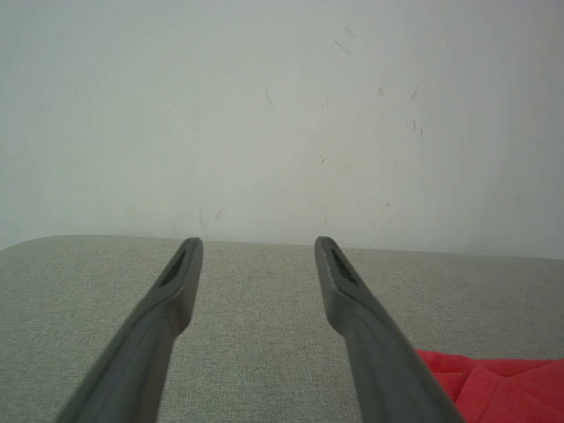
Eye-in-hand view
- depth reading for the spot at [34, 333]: 259 mm
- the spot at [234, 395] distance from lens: 226 mm
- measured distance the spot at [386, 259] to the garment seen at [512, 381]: 212 mm
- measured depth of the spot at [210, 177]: 571 mm
